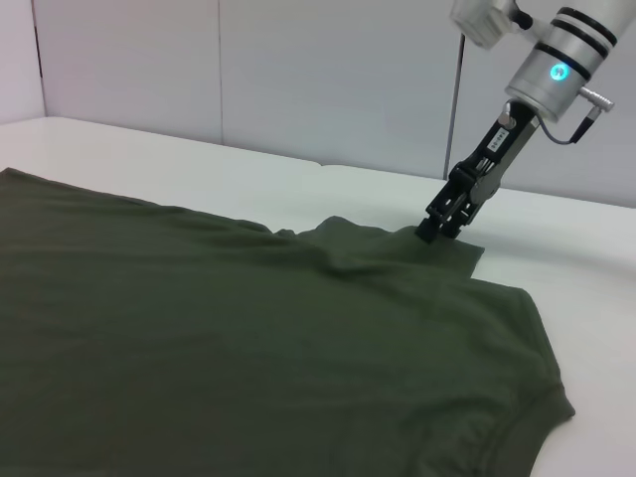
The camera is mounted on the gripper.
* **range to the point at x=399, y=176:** 35.2 in
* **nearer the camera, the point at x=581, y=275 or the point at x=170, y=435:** the point at x=170, y=435
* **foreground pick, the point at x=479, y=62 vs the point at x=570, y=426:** the point at x=570, y=426
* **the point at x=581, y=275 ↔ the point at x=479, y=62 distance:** 13.8 in
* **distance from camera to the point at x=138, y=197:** 29.5 in
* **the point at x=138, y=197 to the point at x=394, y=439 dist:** 20.0 in
